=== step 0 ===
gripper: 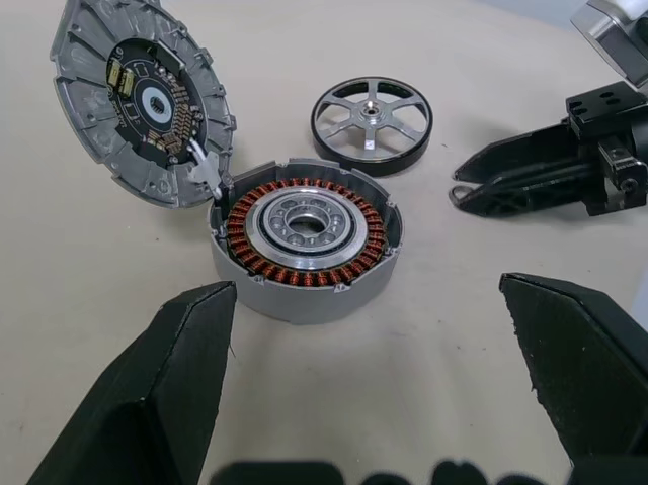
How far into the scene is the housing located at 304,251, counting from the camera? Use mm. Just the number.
163
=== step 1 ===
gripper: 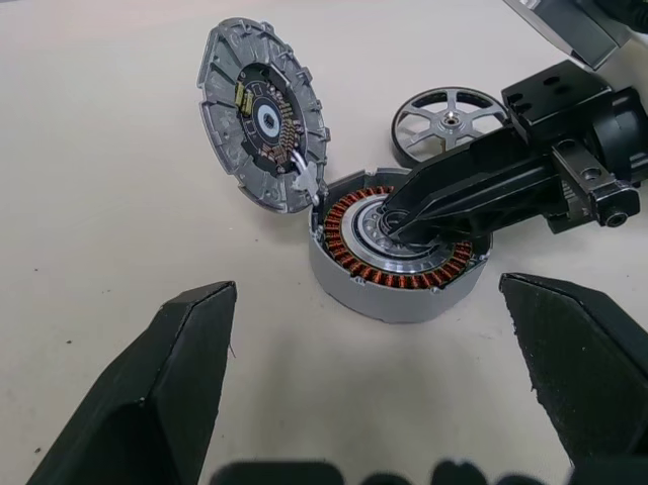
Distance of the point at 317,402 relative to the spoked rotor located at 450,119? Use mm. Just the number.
187
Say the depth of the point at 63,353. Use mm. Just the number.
166
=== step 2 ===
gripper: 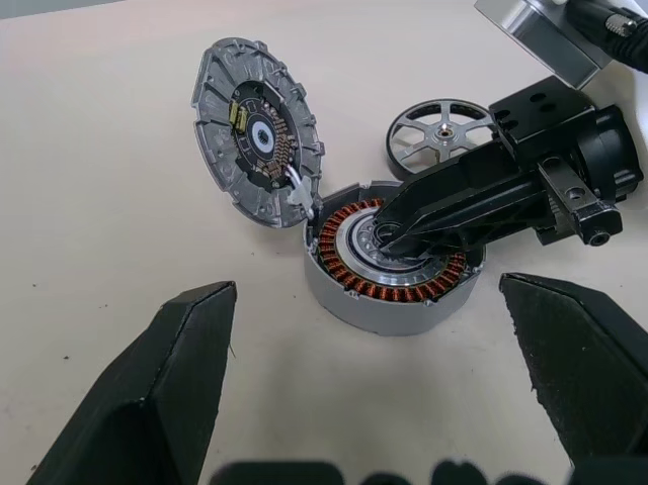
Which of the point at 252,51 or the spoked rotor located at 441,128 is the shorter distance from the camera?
point at 252,51
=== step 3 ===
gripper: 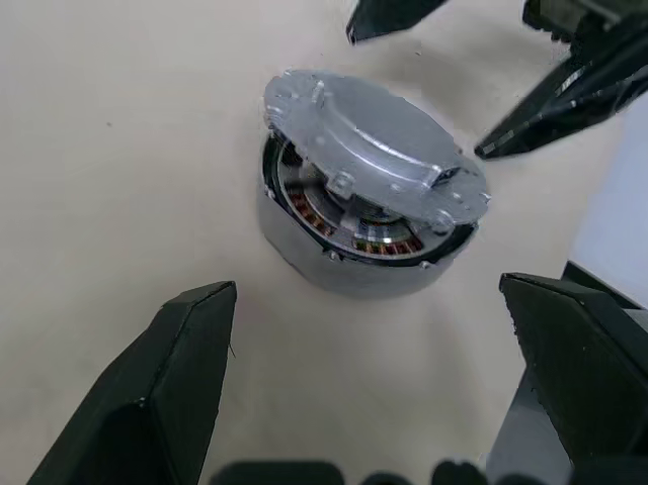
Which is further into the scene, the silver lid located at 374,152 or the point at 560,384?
silver lid located at 374,152
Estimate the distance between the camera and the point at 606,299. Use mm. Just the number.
73
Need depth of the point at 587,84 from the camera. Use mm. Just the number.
111
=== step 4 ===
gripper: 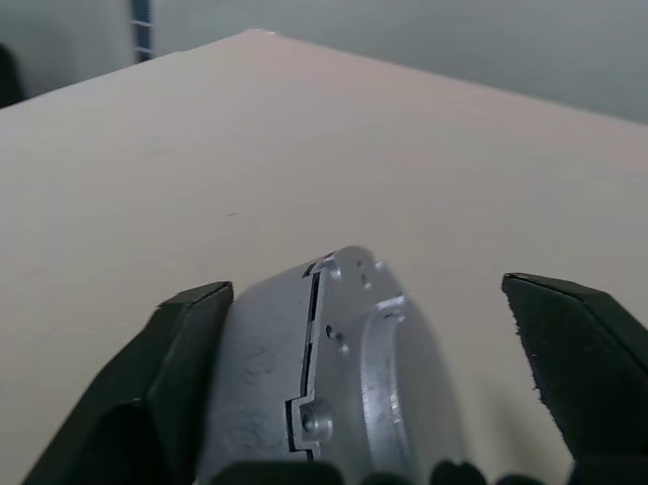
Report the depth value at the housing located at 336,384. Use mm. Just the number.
72
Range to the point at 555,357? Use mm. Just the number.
82
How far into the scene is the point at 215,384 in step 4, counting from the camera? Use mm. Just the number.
78
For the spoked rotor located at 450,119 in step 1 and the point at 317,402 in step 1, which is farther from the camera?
spoked rotor located at 450,119 in step 1
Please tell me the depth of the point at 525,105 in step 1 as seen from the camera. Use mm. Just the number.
149
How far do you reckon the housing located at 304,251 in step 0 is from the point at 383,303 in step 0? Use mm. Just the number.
48
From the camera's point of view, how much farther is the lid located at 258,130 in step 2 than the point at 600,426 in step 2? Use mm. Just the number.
106
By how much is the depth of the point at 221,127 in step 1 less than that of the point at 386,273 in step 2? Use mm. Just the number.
36
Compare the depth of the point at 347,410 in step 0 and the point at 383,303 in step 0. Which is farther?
point at 383,303 in step 0
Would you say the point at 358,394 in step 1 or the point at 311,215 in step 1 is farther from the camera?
point at 311,215 in step 1
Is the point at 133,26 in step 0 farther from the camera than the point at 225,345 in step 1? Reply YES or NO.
YES
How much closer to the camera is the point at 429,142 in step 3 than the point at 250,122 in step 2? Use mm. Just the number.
35
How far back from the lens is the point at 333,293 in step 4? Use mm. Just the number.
84
